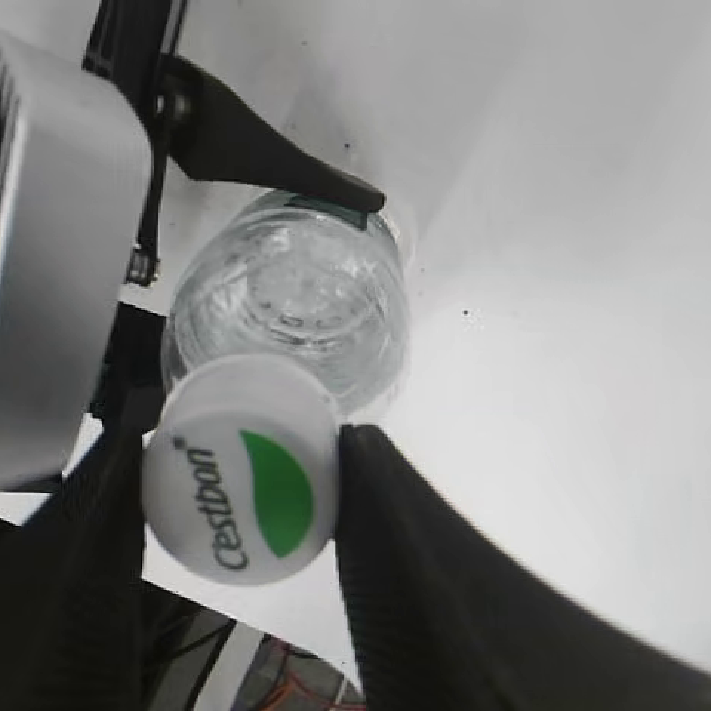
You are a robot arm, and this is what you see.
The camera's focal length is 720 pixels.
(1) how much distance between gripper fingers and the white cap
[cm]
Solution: Around 1.5 centimetres, I'd say.
